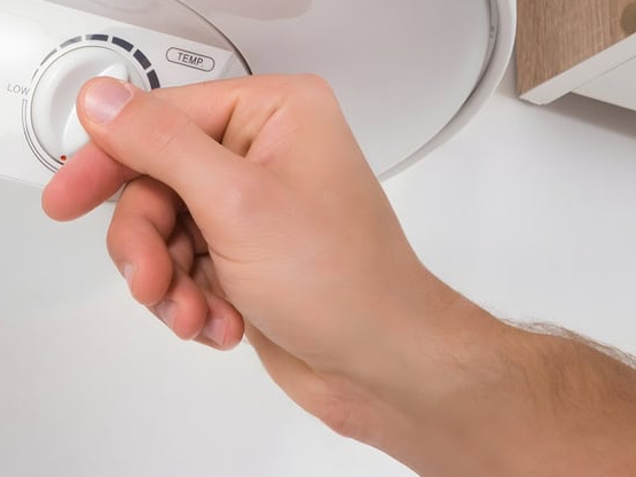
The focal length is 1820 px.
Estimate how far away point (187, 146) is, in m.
0.604
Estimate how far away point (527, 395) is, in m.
0.632
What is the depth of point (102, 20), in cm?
65.6
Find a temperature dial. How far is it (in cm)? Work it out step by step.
Pixel: (67, 86)
Opposite edges: (31, 143), (122, 39)
Apparent size = sqrt((122 - 31)**2 + (143 - 39)**2) = 138 px
True size ~ 5.0 cm
Depth = focal length * true size / apparent size = 1820 * 5.0 / 138 = 65.9 cm
